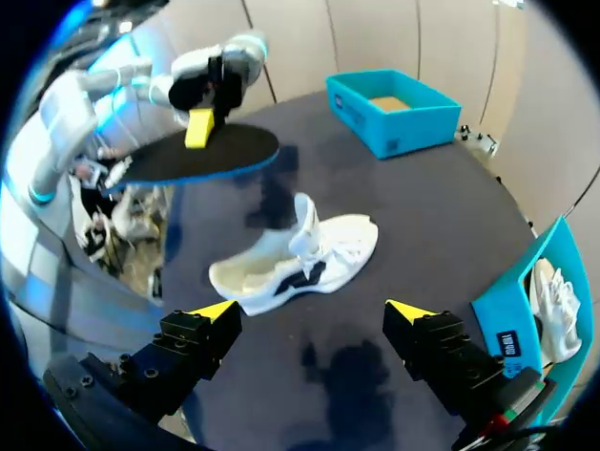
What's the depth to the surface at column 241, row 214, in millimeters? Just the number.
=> 477
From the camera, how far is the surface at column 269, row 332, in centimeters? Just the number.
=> 32.0
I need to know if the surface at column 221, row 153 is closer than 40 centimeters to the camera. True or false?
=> True
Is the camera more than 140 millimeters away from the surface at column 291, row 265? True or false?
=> True
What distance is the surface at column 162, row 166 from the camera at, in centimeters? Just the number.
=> 14.8
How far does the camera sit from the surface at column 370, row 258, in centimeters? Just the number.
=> 35.2
